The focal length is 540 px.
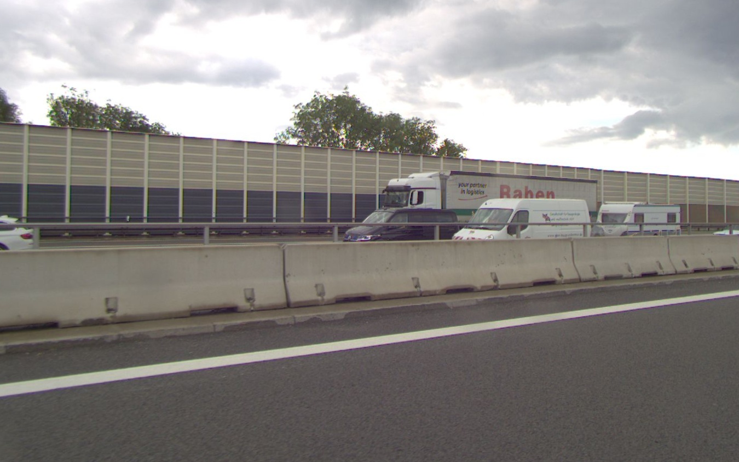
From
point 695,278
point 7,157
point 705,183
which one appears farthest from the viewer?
point 705,183

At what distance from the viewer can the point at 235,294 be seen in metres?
6.96

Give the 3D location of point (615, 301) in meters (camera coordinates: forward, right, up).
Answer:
(8.59, 3.83, -1.05)

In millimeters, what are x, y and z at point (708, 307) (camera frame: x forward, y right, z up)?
(8224, 5018, -1083)

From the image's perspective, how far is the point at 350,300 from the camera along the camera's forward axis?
787 cm

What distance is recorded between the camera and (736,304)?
862 cm

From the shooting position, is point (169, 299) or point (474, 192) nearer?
point (169, 299)

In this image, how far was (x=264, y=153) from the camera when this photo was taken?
34.8 meters

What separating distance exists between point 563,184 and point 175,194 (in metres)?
25.0

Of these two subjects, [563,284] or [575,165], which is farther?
[575,165]

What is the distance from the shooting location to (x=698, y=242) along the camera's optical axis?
517 inches

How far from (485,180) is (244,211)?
1510 centimetres

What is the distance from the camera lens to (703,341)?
6249 millimetres

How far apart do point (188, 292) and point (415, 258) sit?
353 cm

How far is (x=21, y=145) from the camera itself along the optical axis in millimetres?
27494

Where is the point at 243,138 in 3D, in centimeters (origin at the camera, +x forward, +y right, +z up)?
(3389, -804, 569)

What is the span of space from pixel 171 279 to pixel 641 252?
9.80m

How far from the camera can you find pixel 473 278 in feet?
29.8

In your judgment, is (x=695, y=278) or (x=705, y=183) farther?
(x=705, y=183)

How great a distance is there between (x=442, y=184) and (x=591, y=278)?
2065 cm

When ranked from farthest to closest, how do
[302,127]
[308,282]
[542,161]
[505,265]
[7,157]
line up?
1. [302,127]
2. [542,161]
3. [7,157]
4. [505,265]
5. [308,282]

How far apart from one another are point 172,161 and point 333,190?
36.3 ft

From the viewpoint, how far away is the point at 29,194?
27.9 metres
